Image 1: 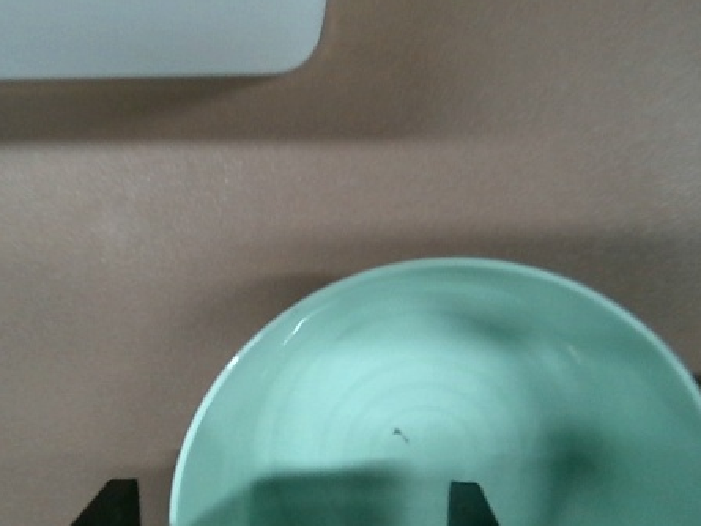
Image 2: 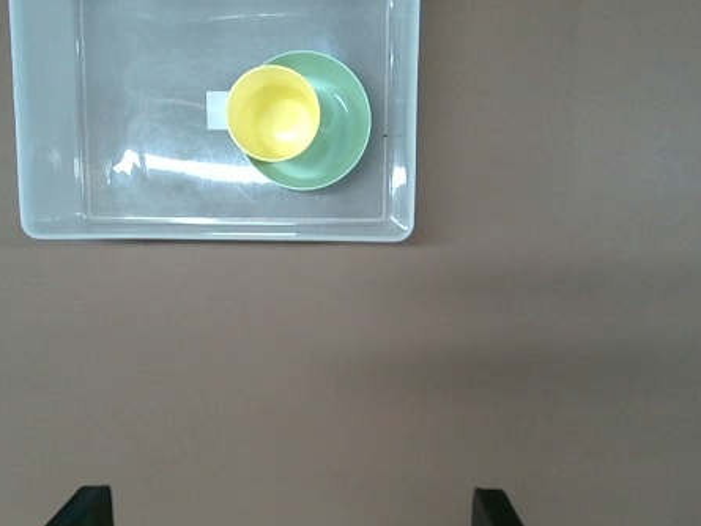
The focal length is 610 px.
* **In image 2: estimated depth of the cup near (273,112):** 52.8 cm.
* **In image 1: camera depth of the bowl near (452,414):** 17.0 cm.
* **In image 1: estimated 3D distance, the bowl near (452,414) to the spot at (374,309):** 3.8 cm.
